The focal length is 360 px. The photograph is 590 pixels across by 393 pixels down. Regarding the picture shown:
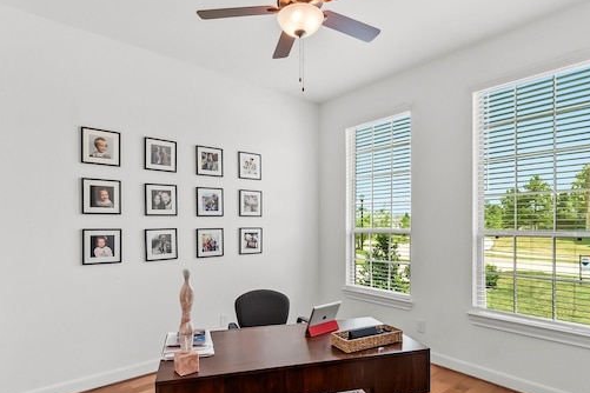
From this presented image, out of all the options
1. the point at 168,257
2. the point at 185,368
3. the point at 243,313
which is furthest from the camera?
the point at 168,257

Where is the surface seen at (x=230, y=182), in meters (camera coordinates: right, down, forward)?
(-0.70, -0.14, 3.92)

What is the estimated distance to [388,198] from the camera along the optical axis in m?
4.02

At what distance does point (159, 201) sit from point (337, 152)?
226 cm

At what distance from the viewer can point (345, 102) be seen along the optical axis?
451 centimetres

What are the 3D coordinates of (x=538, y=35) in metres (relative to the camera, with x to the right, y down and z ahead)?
(1.92, -1.26, 2.87)

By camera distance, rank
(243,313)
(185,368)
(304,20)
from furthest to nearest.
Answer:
(243,313), (304,20), (185,368)

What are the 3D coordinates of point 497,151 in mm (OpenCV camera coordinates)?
(1769, -390, 3142)

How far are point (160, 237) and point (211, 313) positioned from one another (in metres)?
0.96

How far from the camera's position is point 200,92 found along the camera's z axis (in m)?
3.75

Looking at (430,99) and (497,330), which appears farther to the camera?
(430,99)

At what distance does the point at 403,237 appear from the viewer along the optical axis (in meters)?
3.83

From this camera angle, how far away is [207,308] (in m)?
3.64

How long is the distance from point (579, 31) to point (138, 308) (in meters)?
4.20

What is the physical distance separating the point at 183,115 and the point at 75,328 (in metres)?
2.13

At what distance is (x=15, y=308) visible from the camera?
2.67 metres

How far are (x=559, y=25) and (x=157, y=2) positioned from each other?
3.00 meters

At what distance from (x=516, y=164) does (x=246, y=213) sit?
104 inches

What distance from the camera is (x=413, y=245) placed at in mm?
3654

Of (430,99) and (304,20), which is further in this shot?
(430,99)

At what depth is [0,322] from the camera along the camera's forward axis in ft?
8.54

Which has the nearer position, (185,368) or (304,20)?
(185,368)

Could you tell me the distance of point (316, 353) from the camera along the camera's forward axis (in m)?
1.86
